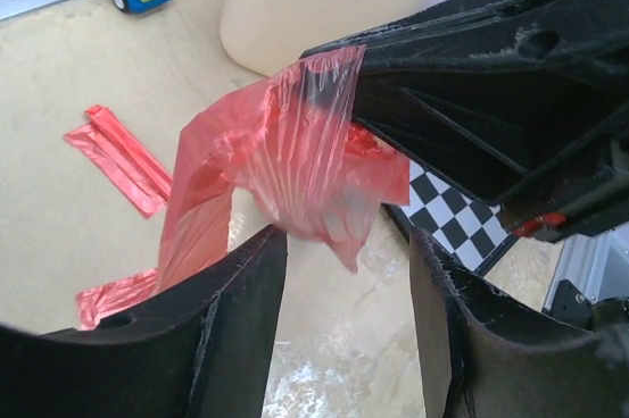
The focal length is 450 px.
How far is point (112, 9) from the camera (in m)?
0.51
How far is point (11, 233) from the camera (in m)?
0.37
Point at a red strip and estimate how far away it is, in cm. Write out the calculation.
Location: (107, 143)
Opposite edges: (108, 176), (140, 143)
Size in pixels = sqrt((140 - 108)**2 + (176 - 143)**2) = 46 px
Actual size ~ 4.3 cm
Depth = focal length * actual size / size in pixels = 450 * 4.3 / 46 = 42.1 cm
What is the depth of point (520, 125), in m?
0.14
